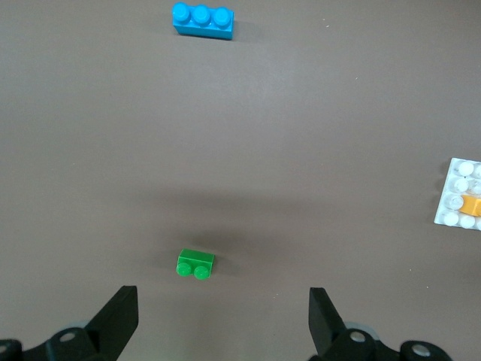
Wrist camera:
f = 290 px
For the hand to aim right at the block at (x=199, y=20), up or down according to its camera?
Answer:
Up
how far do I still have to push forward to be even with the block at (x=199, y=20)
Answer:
About 31 cm
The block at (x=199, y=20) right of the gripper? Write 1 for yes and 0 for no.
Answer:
0
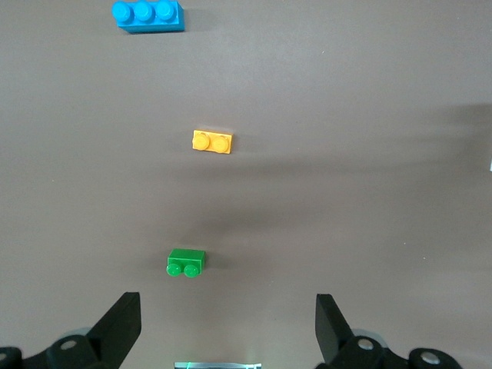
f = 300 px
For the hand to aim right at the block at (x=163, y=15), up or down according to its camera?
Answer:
Up
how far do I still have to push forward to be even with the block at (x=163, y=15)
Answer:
About 29 cm
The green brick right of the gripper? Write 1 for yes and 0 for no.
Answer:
0
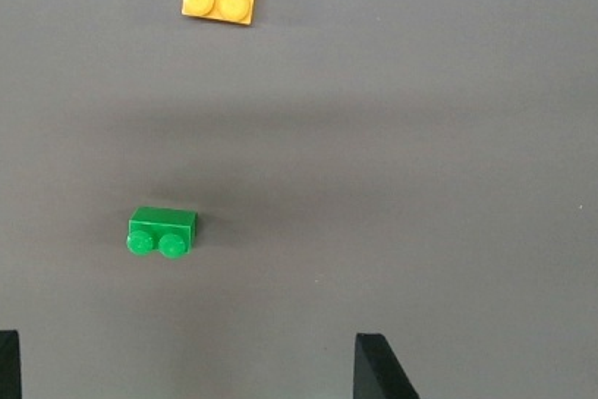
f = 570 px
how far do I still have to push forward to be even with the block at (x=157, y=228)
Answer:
About 39 cm
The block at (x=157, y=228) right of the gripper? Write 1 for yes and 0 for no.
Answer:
0
